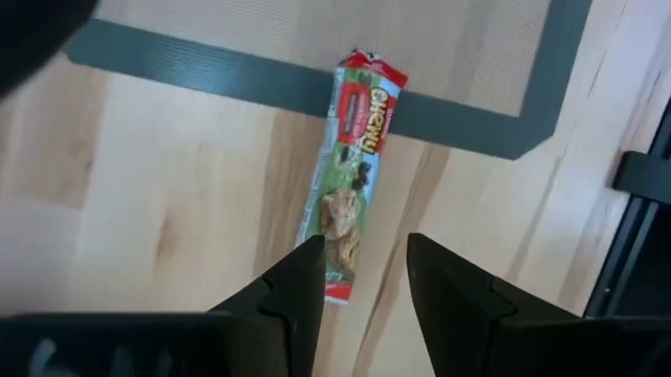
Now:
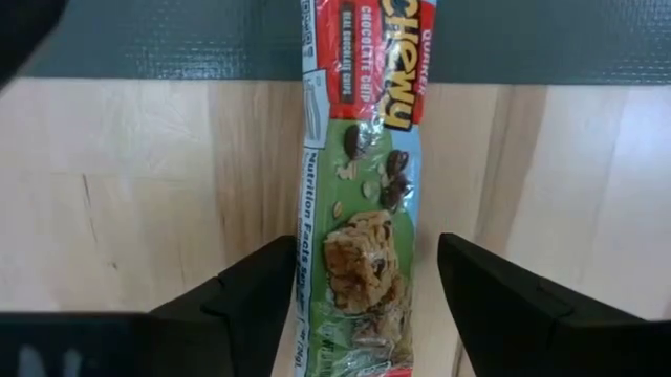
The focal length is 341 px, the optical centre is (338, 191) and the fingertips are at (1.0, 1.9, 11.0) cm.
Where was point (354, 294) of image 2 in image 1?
[330, 229]
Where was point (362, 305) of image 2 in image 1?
[333, 235]
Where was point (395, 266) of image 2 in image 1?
[353, 221]
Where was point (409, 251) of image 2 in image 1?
[362, 215]
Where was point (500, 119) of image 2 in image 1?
[424, 158]
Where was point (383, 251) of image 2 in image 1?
[349, 211]
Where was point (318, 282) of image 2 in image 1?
[313, 219]
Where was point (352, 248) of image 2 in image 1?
[334, 205]
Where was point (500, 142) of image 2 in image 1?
[422, 170]
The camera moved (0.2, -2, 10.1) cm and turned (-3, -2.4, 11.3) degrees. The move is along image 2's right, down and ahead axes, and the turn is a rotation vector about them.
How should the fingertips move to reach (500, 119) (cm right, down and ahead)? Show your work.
In image 1: (424, 158)
Lens distortion: small
Corrected for the turn = (424, 158) rotated by (3, 2.4, -11.3) degrees = (430, 122)
Disparity in x = 430 - 500 = -70 px
Pixels from centre = 430 - 338 = 92 px
Depth = (focal length · move right - pixels from centre · move ahead) / disparity = (341 · 0.2 - 92 · 10.1) / (-70) = (68.2 - 929.2) / (-70) = -861 / (-70) = 12.3 cm
Right of the camera = (x - centre x) · depth / focal length = (500 - 338) · 12.3 / 341 = 5.8 cm
Down from the camera = (y - centre y) · depth / focal length = (119 - 191) · 12.3 / 341 = -2.6 cm
Offset = (right, down, depth) - fingertips = (5.8, -2.6, 12.3) - (1.0, 1.9, 11.0) = (4.8, -4.5, 1.3) cm
Is that point where the fingertips would close? no
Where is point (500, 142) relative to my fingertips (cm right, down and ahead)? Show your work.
In image 1: (422, 170)
Lens distortion: small
Corrected for the turn = (422, 170) rotated by (3, 2.4, -11.3) degrees = (430, 134)
Disparity in x = 430 - 500 = -70 px
Pixels from centre = 430 - 338 = 92 px
Depth = (focal length · move right - pixels from centre · move ahead) / disparity = (341 · 0.2 - 92 · 10.1) / (-70) = (68.2 - 929.2) / (-70) = -861 / (-70) = 12.3 cm
Right of the camera = (x - centre x) · depth / focal length = (500 - 338) · 12.3 / 341 = 5.8 cm
Down from the camera = (y - centre y) · depth / focal length = (142 - 191) · 12.3 / 341 = -1.8 cm
Offset = (right, down, depth) - fingertips = (5.8, -1.8, 12.3) - (1.0, 1.9, 11.0) = (4.8, -3.7, 1.3) cm
Is that point where the fingertips would close? no
